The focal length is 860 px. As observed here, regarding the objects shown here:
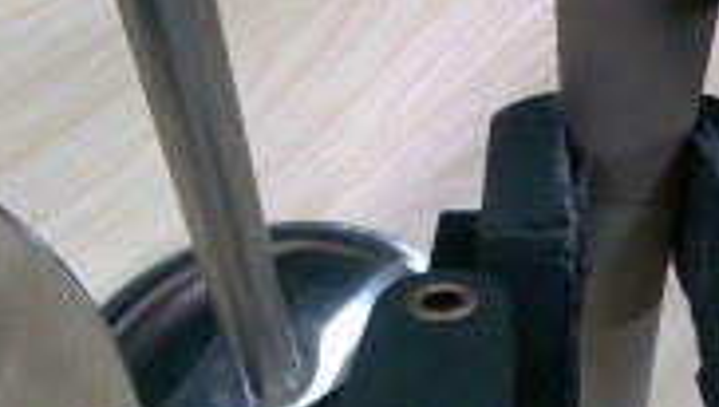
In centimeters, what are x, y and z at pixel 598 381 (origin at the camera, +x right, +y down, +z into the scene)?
(3.5, 2.6, 12.4)

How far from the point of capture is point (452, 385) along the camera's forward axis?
0.062 m

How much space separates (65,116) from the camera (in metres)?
0.406

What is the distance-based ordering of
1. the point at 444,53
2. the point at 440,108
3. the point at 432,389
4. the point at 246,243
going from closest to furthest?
the point at 432,389
the point at 246,243
the point at 440,108
the point at 444,53

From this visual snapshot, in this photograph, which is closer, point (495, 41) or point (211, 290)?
point (211, 290)

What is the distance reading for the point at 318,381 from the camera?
298mm

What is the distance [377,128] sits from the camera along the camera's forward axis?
0.389m

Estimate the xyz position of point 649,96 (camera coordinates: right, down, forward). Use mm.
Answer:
(29, -11, 83)

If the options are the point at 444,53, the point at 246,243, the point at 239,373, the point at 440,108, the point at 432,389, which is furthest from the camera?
the point at 444,53

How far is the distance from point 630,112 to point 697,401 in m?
0.233

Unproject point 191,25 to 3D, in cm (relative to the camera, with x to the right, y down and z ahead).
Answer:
(-3.3, -3.6, 18.1)

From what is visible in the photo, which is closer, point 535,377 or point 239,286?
point 535,377

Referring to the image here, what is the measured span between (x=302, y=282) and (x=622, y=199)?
0.241 metres

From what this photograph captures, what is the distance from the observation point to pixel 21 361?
0.640 ft

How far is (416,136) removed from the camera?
38.3 centimetres

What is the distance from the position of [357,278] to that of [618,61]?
9.99 inches

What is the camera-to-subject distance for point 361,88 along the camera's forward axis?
40.7cm

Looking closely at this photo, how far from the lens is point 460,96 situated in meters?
0.400

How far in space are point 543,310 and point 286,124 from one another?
32.3cm

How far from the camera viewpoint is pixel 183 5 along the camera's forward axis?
17.7 cm

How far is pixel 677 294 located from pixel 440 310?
0.879 feet

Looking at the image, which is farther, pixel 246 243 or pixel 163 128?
pixel 246 243
